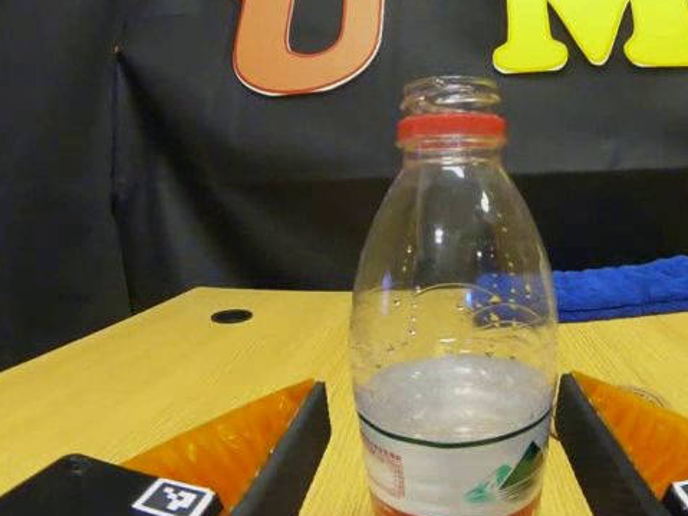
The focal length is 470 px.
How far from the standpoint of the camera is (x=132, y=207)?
2.426 feet

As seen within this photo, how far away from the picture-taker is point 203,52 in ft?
2.22

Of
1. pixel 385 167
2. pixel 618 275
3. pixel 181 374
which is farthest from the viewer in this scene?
pixel 385 167

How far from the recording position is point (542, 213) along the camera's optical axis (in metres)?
0.56

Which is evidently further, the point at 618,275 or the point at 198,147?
the point at 198,147

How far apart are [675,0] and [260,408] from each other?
0.73 metres

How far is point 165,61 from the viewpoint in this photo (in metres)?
0.69

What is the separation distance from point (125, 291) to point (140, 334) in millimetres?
295

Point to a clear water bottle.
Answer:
[450,348]

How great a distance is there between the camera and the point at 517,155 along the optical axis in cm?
55.4

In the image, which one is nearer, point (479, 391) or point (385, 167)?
point (479, 391)

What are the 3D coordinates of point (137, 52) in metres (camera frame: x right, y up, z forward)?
(-0.402, 0.394, 0.694)

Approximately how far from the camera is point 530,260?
10.4 centimetres

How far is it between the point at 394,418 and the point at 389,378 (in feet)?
0.04

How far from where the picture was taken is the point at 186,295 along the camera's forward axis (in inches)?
25.92

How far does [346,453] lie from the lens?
0.845 feet

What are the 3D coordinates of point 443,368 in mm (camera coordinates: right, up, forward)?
(23, -31, 106)

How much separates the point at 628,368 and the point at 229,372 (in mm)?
338
